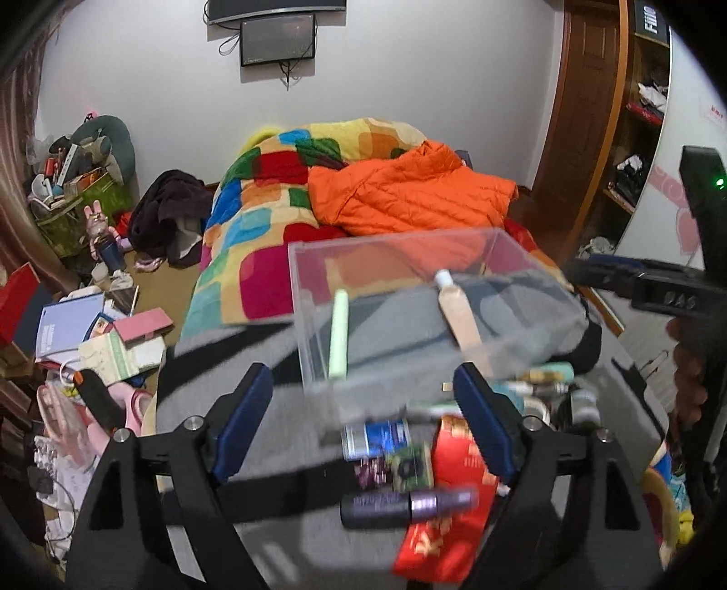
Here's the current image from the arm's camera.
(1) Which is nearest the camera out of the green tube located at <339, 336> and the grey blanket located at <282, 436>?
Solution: The grey blanket
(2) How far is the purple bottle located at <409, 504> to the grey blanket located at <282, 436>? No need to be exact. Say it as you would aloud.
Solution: One hundred eleven millimetres
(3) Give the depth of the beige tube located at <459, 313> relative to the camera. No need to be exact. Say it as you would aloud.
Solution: Two hundred eighty-nine millimetres
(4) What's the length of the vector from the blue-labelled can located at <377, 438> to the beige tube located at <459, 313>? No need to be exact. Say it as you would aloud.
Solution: One hundred sixty-one millimetres
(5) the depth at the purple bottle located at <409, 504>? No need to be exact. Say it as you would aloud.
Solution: One hundred thirty-four millimetres
